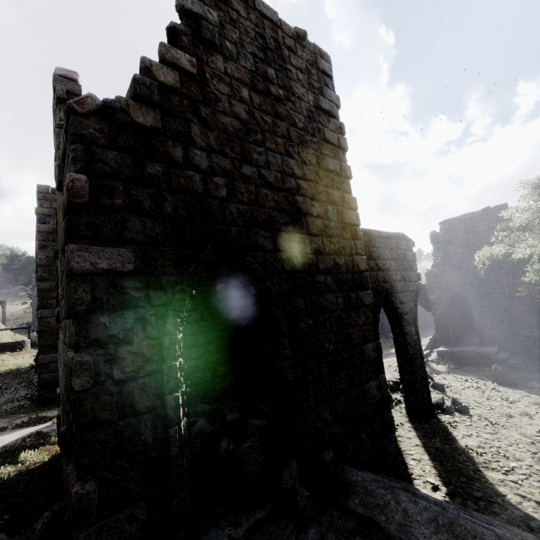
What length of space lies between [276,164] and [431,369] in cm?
1829

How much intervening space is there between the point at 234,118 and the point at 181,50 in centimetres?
129

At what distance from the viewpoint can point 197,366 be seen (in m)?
9.31

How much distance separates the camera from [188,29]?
4.61 metres

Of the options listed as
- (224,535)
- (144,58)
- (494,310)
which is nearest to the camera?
(224,535)

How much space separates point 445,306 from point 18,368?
31243 millimetres

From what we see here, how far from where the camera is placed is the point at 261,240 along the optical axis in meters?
4.85

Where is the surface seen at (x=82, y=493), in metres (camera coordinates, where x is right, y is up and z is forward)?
(-1.88, -2.24, 2.71)

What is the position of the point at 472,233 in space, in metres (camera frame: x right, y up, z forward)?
(15.20, 2.76, 20.31)

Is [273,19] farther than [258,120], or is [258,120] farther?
[273,19]

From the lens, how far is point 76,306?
117 inches

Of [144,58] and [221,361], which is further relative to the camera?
[221,361]

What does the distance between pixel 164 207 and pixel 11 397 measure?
675 inches

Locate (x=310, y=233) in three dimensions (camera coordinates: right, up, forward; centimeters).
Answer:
(87, 78, 574)

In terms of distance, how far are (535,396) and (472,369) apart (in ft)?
17.3

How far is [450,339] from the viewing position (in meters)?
21.2

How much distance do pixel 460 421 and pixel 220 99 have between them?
468 inches

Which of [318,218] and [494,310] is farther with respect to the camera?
[494,310]

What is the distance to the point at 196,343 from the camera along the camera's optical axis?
9.44 m

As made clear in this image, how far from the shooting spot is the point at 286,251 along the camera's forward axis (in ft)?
17.0

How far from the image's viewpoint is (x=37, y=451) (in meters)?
7.33

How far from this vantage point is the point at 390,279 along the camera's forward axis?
9.82 meters

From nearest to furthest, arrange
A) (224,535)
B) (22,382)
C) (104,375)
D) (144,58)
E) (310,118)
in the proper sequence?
(104,375) < (224,535) < (144,58) < (310,118) < (22,382)
